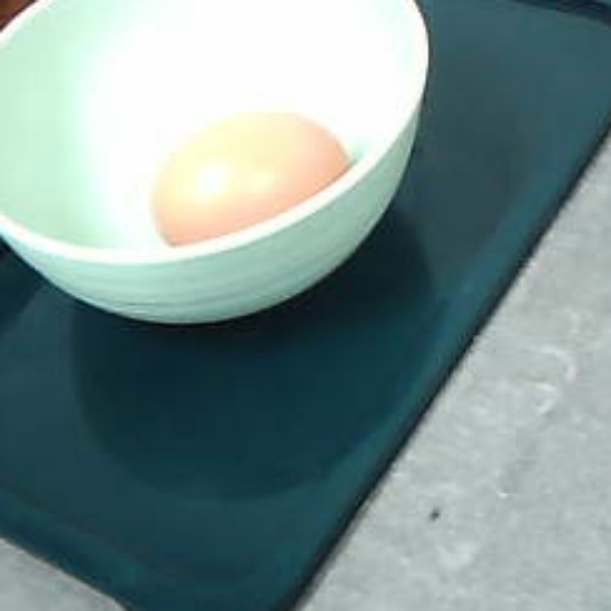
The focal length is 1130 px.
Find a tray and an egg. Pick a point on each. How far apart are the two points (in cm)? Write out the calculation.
Tray: at (189, 467), depth ≈ 31.2 cm
Egg: at (254, 166), depth ≈ 30.9 cm
Difference across the image ≈ 8.4 cm
Depth difference = 31.2 - 30.9 = 0.3 cm
Straight-line distance = sqrt(difference across the image^2 + depth difference^2) = sqrt(8.4^2 + 0.3^2) = 8.4 cm
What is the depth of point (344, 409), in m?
0.312
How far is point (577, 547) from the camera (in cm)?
28.2
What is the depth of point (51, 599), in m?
0.302
